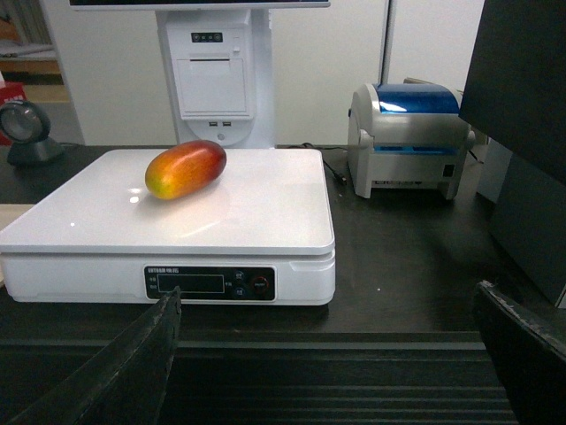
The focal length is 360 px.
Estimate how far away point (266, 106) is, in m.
0.627
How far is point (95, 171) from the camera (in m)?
0.520
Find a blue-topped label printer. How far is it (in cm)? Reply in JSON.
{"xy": [411, 137], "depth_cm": 57.1}
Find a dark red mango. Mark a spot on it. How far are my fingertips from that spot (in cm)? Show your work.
Where the fingertips would meet: pixel (322, 303), depth ≈ 10.1 cm
Dark red mango: pixel (186, 169), depth ≈ 41.0 cm
Ahead = object depth - fingertip depth = 41.0 - 10.1 = 30.9 cm
Right of the fingertips ≈ -12.7 cm
Down from the fingertips ≈ -8.2 cm
Distance = √(ahead² + right² + down²) = √(30.9² + (-12.7)² + (-8.2)²) = 34.4 cm
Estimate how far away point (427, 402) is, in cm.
44.1
